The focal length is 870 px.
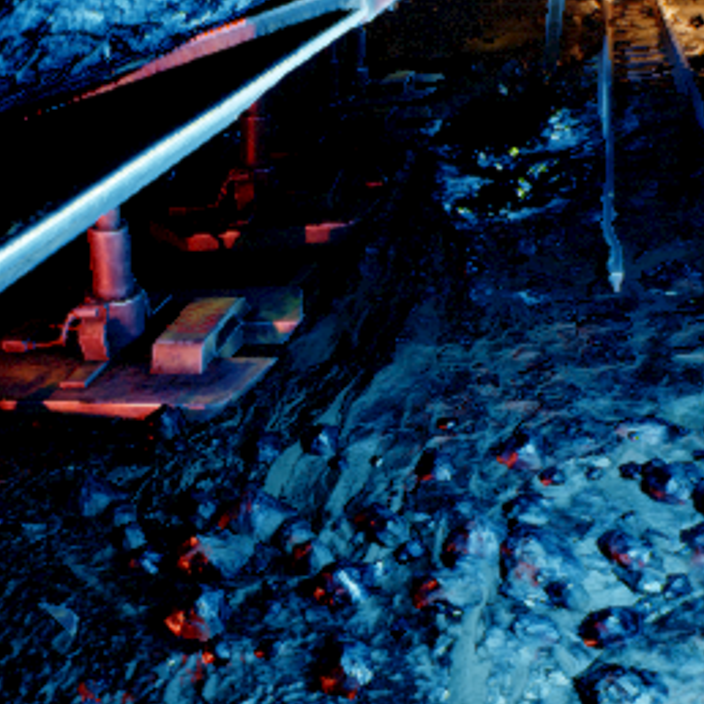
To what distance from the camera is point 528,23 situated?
1783 cm

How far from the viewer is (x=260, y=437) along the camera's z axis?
452cm

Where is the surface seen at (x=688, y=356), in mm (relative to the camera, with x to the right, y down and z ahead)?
(1836, 49, 5209)

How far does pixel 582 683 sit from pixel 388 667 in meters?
0.66

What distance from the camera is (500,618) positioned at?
341 cm

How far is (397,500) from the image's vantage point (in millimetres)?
4151

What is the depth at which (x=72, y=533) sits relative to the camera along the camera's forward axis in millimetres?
3951

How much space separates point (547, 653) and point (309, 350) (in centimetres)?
289

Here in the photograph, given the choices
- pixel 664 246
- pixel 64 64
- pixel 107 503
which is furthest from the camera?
pixel 664 246

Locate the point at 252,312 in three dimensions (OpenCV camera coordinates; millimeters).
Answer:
(-708, -253, 5964)

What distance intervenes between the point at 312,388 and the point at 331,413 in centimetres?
33

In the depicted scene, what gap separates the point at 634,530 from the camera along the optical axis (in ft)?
12.7

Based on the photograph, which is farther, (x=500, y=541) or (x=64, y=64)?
(x=500, y=541)

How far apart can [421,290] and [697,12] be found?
12.0 meters

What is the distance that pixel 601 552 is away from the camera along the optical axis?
3.75 metres

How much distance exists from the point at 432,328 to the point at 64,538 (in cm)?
285

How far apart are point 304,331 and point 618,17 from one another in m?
13.2

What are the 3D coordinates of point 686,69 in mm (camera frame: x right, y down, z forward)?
(3709, -3166, 10899)

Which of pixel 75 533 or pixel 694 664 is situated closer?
pixel 694 664

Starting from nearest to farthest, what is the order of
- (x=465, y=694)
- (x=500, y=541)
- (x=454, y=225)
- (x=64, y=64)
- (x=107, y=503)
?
(x=64, y=64) → (x=465, y=694) → (x=500, y=541) → (x=107, y=503) → (x=454, y=225)

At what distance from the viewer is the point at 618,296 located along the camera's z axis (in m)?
6.01

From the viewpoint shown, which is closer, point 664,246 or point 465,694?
point 465,694

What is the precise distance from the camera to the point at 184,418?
485 cm
